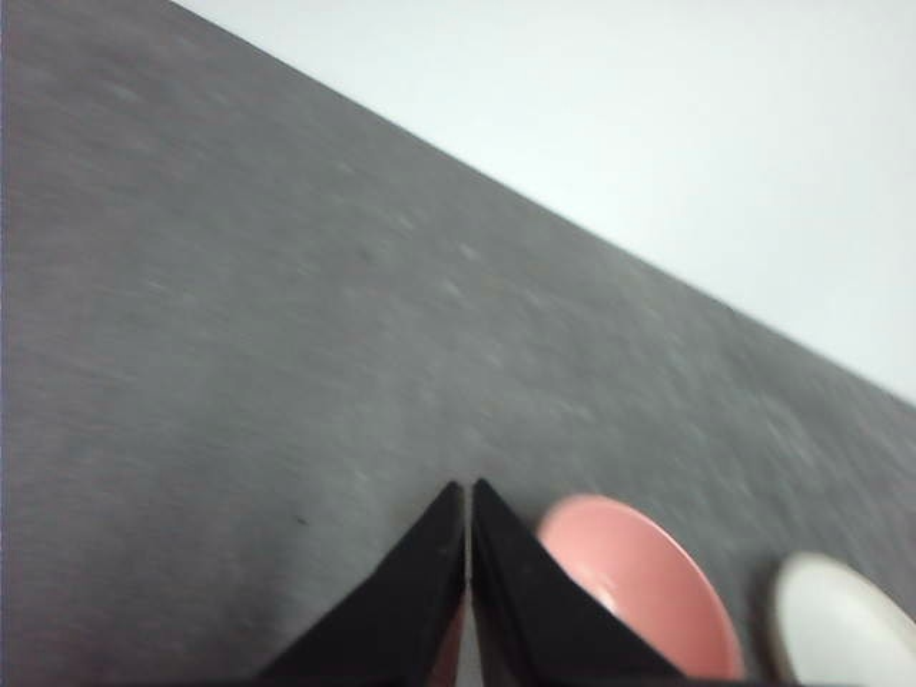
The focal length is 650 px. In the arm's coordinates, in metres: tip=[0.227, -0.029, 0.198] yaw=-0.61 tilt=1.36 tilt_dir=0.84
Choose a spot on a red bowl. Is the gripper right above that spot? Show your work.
Red bowl: pixel (608, 547)
Going straight down, the gripper lands: below the picture
Gap right in the picture ≈ 0.169 m
Gap up in the picture ≈ 0.153 m
Picture right, in the arm's axes = (cos(yaw), sin(yaw)) = (cos(-0.61), sin(-0.61)) = (0.820, -0.573)
Picture up, in the arm's axes = (-sin(yaw), cos(yaw)) = (0.573, 0.820)
Move = gap right × picture right + gap up × picture up = 0.169 × (0.820, -0.573) + 0.153 × (0.573, 0.820) = (0.226, 0.029) m
New position = tip + move = (0.227, -0.029) + (0.226, 0.029) = (0.453, 0.000) m
Distance to move = √(0.226² + 0.029²) = 0.228 m
Lined up (within 0.02 m)? 0.228 ≥ 0.02, so no
